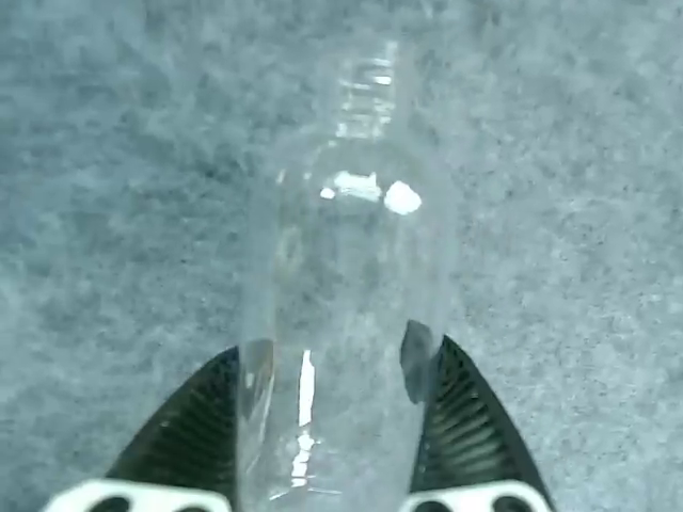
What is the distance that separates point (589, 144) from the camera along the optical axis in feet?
0.440

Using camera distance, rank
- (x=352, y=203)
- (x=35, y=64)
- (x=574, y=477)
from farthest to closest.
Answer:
(x=574, y=477)
(x=352, y=203)
(x=35, y=64)

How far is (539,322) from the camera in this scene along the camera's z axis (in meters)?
0.143

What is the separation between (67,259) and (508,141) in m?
0.111

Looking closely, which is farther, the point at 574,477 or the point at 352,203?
the point at 574,477

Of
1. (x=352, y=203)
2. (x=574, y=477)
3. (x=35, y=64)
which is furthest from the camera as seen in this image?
(x=574, y=477)

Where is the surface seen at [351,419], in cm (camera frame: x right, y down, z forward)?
(-0.1, 4.8, 14.2)

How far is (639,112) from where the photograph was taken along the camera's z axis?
0.446 ft

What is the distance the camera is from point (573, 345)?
148 mm

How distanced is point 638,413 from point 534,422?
0.130 ft

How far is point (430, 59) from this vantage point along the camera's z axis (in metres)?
0.118

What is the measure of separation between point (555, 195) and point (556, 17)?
0.046 meters

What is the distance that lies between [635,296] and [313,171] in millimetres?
106

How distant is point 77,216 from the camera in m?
0.107

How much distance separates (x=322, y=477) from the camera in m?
0.145

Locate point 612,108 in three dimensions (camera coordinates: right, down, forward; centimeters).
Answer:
(7.1, -4.1, 13.4)

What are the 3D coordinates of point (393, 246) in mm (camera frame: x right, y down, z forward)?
(11, -3, 135)

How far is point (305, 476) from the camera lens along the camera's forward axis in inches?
5.69

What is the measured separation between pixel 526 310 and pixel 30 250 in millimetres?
128

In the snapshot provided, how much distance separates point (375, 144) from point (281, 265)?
4.2 cm

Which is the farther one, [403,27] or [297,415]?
[297,415]

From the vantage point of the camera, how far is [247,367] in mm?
131

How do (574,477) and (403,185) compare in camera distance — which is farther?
(574,477)
